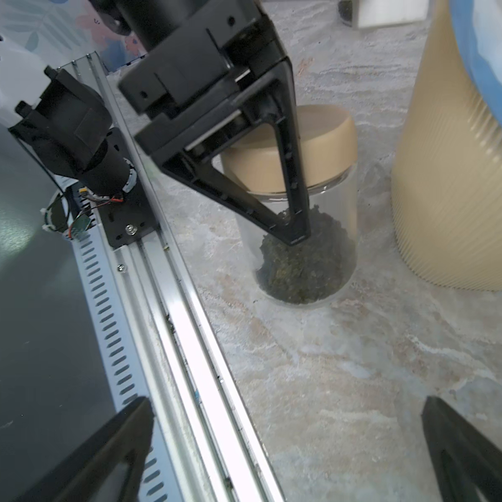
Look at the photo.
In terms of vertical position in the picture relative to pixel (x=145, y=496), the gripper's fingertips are further up.
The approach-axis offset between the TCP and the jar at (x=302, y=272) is 11.2 cm.
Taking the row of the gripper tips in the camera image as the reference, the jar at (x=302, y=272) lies above it.
